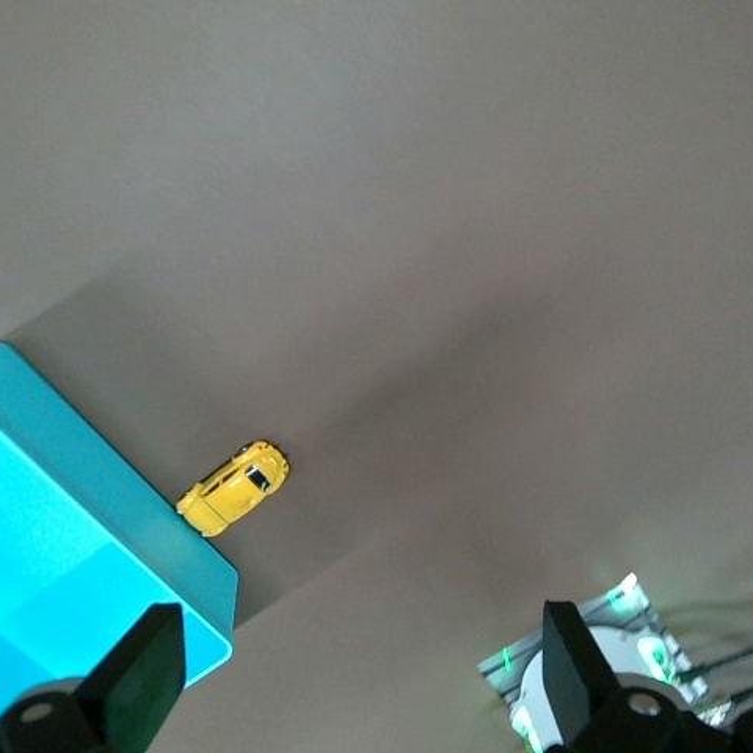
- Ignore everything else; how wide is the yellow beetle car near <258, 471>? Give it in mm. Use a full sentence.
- The breadth of the yellow beetle car near <258, 471> is about 46 mm.
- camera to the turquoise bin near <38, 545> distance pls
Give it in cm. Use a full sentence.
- The z-distance from the camera to the turquoise bin near <38, 545> is 56.2 cm.
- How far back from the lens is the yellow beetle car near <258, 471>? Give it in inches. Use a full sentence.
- Seen from the camera, the yellow beetle car near <258, 471> lies at a depth of 20.9 in.
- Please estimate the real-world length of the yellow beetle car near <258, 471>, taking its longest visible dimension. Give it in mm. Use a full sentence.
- Judging from the image, the yellow beetle car near <258, 471> is about 108 mm long.
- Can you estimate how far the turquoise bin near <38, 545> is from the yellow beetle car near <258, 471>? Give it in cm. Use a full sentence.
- The distance of the yellow beetle car near <258, 471> from the turquoise bin near <38, 545> is about 22.8 cm.
